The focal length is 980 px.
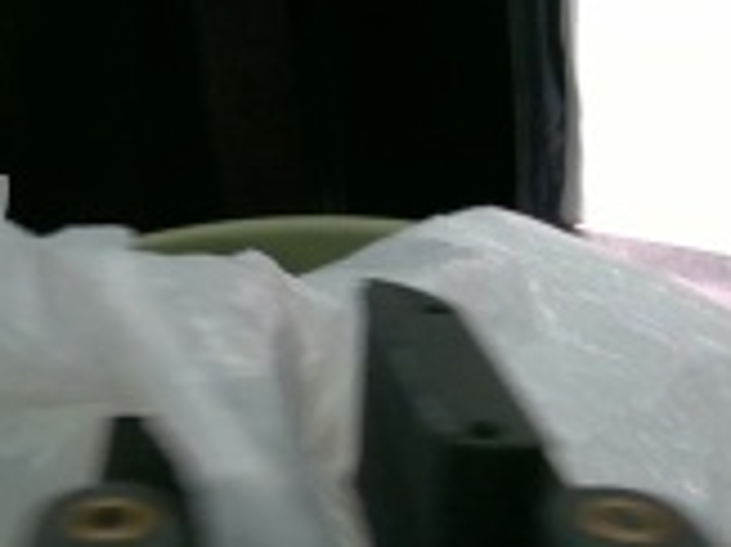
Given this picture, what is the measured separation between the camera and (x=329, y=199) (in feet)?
5.92

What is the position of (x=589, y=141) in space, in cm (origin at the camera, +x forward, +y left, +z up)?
(198.9, -42.5, 25.6)

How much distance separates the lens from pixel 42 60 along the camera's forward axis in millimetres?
1331

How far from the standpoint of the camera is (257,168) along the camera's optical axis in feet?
5.45

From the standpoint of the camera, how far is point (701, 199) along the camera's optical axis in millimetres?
1903

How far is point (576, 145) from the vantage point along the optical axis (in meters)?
2.00

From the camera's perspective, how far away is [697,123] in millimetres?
1852

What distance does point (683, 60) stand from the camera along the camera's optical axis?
182.1 centimetres

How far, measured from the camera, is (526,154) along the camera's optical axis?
1.74 m

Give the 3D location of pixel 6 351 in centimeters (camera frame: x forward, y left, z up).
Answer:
(12.4, 4.8, -1.0)

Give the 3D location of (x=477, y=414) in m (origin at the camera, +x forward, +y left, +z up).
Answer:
(0.081, -0.009, -0.011)

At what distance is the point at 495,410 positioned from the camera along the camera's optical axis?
8.1cm
